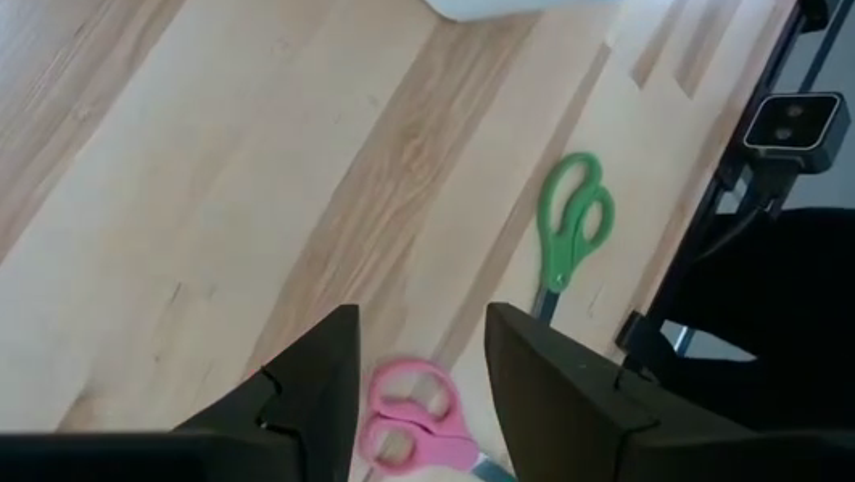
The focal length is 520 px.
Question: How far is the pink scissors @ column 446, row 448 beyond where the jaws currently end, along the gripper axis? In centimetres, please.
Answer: ~12.1 centimetres.

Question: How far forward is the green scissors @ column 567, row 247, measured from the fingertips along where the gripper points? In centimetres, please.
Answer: ~17.8 centimetres.

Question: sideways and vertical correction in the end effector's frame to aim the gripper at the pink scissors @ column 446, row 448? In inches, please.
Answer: Right by 0.9 inches and down by 5.5 inches.

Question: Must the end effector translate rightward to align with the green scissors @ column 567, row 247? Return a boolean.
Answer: True

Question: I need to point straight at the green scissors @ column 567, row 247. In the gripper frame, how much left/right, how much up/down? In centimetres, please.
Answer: Right by 9.3 centimetres and down by 4.9 centimetres.

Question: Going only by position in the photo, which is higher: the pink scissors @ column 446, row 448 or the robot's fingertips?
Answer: The robot's fingertips.

